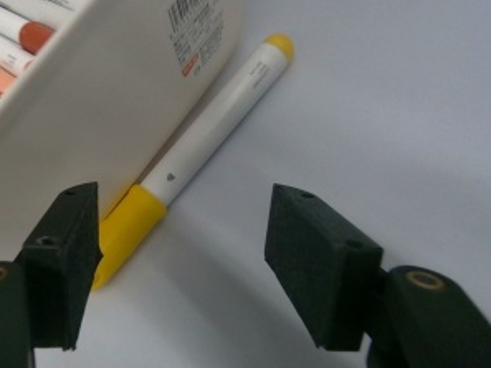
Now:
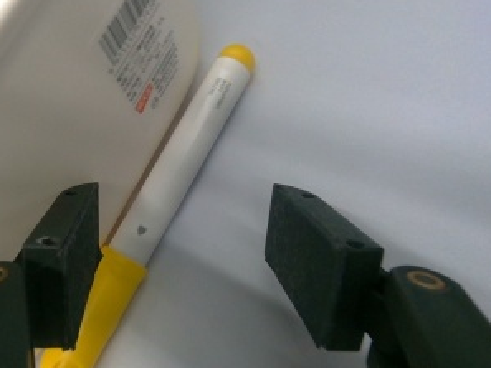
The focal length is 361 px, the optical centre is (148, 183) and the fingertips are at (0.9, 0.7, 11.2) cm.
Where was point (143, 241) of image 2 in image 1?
[169, 186]
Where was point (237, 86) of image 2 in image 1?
[274, 72]
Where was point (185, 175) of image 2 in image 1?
[215, 137]
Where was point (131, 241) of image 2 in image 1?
[160, 184]
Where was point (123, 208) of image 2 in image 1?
[157, 152]
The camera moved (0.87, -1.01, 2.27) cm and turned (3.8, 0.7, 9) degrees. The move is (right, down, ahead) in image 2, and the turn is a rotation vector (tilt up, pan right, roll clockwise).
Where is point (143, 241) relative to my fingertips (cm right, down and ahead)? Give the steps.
In image 1: (169, 186)
Lens distortion: small
Without the rotation = (169, 186) rotated by (-3.8, -0.7, -9) degrees = (167, 207)
Parallax in y = 207 - 241 = -34 px
Pixels from centre = 207 - 183 = 24 px
Depth = (focal length · move down - pixels from centre · move ahead) / parallax = (361 · (-1.01) - 24 · 2.27) / (-34) = (-364.61 - 54.48) / (-34) = -419.09 / (-34) = 12.3 cm
Right of the camera = (x - centre x) · depth / focal length = (143 - 148) · 12.3 / 361 = -0.2 cm
Down from the camera = (y - centre y) · depth / focal length = (241 - 183) · 12.3 / 361 = 2.0 cm
Offset = (right, down, depth) - fingertips = (-0.2, 2.0, 12.3) - (0.9, 0.7, 11.2) = (-1.1, 1.3, 1.1) cm
Between the fingers? maybe
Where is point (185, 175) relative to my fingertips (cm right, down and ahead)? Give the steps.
In image 1: (215, 137)
Lens distortion: small
Without the rotation = (215, 137) rotated by (-3.8, -0.7, -9) degrees = (204, 152)
Parallax in y = 152 - 175 = -23 px
Pixels from centre = 152 - 183 = -31 px
Depth = (focal length · move down - pixels from centre · move ahead) / parallax = (361 · (-1.01) - (-31) · 2.27) / (-23) = (-364.61 - (-70.37)) / (-23) = -294.24 / (-23) = 12.8 cm
Right of the camera = (x - centre x) · depth / focal length = (185 - 148) · 12.8 / 361 = 1.3 cm
Down from the camera = (y - centre y) · depth / focal length = (175 - 183) · 12.8 / 361 = -0.3 cm
Offset = (right, down, depth) - fingertips = (1.3, -0.3, 12.8) - (0.9, 0.7, 11.2) = (0.4, -1.0, 1.6) cm
Between the fingers? no
